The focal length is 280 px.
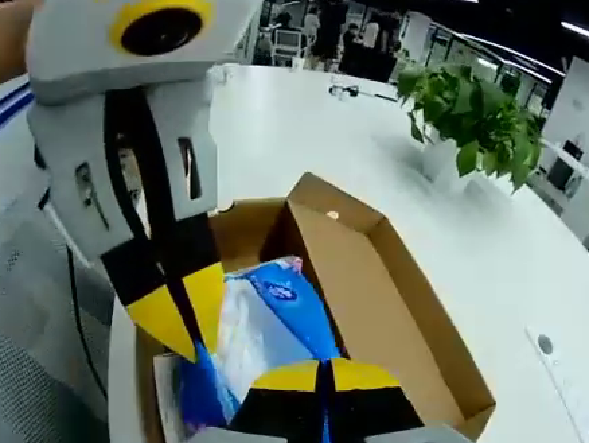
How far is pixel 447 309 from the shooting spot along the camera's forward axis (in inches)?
13.47

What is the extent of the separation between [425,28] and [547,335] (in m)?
6.485

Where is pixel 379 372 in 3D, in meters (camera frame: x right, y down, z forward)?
(0.029, 0.054, 0.087)

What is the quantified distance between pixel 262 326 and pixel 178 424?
112mm

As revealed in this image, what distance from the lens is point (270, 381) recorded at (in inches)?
3.36

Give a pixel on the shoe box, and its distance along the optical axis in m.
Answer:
(398, 321), 0.288 m

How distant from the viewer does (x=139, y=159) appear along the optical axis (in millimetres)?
118

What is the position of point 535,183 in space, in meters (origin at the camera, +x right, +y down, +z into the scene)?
(3.253, -0.572, 2.809)

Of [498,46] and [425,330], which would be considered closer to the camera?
[425,330]

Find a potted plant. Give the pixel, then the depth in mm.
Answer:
[472,119], 445 mm

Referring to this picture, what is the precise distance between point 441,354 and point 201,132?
0.316m

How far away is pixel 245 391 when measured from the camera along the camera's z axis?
0.117 metres

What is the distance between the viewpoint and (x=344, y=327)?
0.701 ft

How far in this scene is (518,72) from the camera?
12.110 feet

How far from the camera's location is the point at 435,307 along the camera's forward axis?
0.963 ft

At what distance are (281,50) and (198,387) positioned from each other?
5454mm

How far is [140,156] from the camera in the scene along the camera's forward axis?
0.383 ft

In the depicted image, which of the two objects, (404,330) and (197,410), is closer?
(197,410)

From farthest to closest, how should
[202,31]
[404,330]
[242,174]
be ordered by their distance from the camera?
1. [242,174]
2. [404,330]
3. [202,31]
